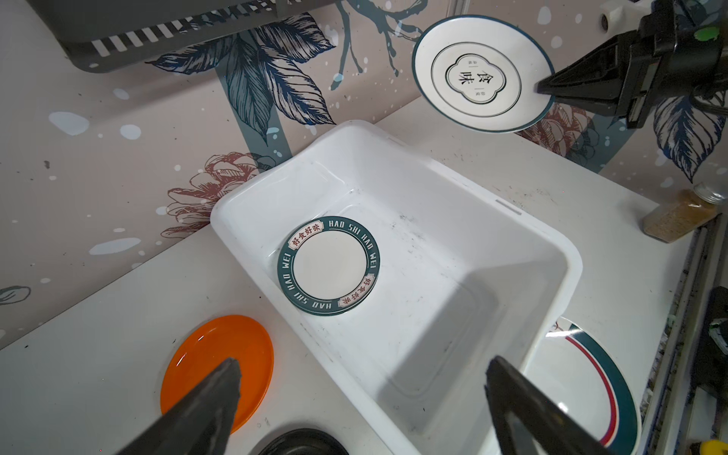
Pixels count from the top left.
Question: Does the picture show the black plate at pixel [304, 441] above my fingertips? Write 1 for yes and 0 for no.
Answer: 0.

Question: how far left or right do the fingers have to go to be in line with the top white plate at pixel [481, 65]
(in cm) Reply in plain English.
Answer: With respect to the gripper tips, the lateral displacement of the top white plate at pixel [481, 65] is 16.3 cm to the right.

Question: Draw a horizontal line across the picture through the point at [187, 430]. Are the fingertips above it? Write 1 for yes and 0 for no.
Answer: 1.

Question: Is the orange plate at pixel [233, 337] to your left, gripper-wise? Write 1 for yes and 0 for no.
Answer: 1

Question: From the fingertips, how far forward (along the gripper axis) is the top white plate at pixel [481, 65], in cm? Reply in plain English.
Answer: The axial distance from the jaws to the top white plate at pixel [481, 65] is 32.6 cm.

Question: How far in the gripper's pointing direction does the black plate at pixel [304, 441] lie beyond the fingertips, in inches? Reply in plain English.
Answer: Projected onto the approach axis, the distance from the fingertips to the black plate at pixel [304, 441] comes to 4.4 in.

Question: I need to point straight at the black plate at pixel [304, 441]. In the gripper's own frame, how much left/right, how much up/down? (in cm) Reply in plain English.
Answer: Aligning the claw with the black plate at pixel [304, 441] in the tool frame takes 7.0 cm to the left and 28.5 cm down.

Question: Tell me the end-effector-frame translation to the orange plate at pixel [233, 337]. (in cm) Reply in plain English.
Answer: The hand-frame displacement from the fingertips to the orange plate at pixel [233, 337] is 19.6 cm to the left, 24.0 cm down and 22.1 cm forward.

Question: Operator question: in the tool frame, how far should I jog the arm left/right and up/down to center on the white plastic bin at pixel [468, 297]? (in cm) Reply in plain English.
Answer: In the tool frame, pointing the fingers straight at the white plastic bin at pixel [468, 297] calls for a shift of 18.8 cm to the right and 22.0 cm down.

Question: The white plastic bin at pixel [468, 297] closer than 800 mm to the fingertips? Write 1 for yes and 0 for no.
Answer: 1

